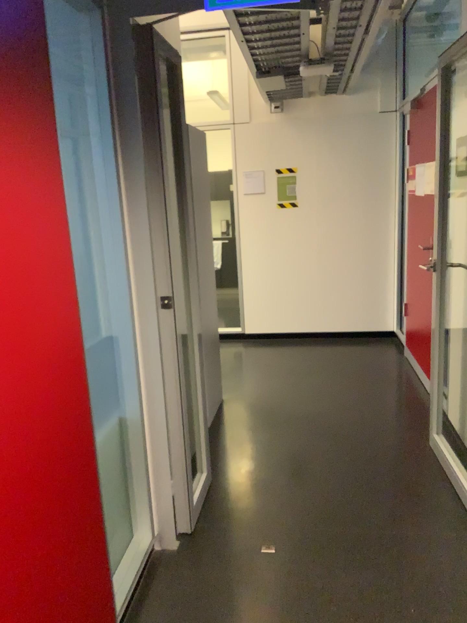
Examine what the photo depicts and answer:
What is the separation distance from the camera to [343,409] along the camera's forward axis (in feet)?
11.7

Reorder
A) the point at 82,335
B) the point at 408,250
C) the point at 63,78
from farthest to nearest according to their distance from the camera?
the point at 408,250, the point at 82,335, the point at 63,78

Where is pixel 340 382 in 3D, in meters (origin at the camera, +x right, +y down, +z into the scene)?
(0.84, 0.60, 4.07)

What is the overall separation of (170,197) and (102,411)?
90 cm

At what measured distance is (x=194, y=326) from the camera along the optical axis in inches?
103

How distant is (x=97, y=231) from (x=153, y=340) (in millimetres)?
484

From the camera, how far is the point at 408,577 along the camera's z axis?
2.00 meters

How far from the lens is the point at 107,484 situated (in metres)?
2.06

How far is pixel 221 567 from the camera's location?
210cm

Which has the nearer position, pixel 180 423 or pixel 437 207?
pixel 180 423

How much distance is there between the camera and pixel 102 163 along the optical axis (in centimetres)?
191

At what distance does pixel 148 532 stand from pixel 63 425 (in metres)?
1.04

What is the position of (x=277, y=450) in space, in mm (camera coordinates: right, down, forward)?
(261, 846, 3033)

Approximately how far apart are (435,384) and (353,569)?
5.03ft

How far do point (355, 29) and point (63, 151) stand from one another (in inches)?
80.0

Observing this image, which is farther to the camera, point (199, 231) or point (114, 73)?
point (199, 231)

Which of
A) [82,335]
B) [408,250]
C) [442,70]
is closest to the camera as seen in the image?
[82,335]

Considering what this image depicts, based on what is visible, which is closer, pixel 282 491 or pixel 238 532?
pixel 238 532

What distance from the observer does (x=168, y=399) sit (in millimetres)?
2180

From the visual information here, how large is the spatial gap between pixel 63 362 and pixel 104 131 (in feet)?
3.01

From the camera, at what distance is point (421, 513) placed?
238 cm

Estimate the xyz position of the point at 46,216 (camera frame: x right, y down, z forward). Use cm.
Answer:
(-48, -23, 135)

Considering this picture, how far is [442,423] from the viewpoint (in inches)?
114
